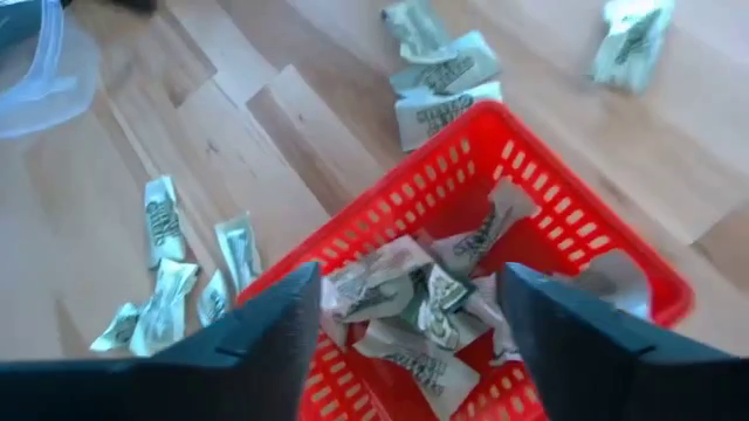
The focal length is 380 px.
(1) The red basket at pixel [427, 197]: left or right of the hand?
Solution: Right.
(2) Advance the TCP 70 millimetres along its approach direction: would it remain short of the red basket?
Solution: Yes.
